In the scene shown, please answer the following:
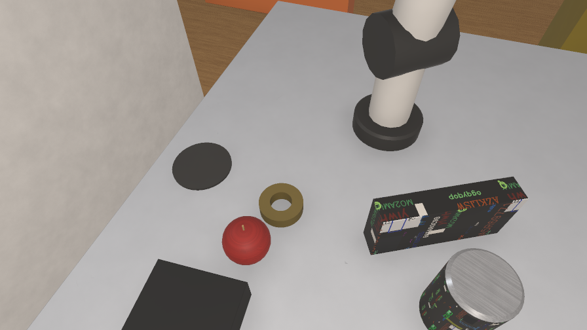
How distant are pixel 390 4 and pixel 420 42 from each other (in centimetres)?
193.2

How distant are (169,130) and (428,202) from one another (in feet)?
3.089

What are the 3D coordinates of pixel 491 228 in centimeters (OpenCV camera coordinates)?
(26.8, 8.7, 48.6)

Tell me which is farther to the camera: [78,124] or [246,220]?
[78,124]

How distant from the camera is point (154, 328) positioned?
0.391 meters

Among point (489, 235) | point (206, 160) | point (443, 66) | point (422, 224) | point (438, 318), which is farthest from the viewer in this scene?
point (443, 66)

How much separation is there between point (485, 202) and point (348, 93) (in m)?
0.341

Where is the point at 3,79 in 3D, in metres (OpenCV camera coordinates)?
(-0.518, -0.153, 0.640)

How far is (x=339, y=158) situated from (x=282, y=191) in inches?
4.72

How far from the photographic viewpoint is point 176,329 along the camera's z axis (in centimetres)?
39.0

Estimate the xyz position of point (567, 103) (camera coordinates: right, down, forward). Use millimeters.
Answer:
(505, -114, 662)

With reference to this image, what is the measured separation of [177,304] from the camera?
40.6 cm

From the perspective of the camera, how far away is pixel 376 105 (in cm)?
56.7

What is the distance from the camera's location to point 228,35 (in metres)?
1.987

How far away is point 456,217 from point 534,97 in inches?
15.46

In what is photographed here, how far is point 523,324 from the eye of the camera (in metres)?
0.429

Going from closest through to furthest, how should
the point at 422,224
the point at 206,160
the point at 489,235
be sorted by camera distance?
the point at 422,224 < the point at 489,235 < the point at 206,160

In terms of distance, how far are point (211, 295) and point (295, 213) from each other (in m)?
0.158

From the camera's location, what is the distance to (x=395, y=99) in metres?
0.536

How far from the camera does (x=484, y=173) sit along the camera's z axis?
0.567 meters

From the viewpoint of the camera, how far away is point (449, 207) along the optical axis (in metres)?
0.426

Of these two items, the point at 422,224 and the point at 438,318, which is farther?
the point at 422,224

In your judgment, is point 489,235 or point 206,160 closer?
point 489,235
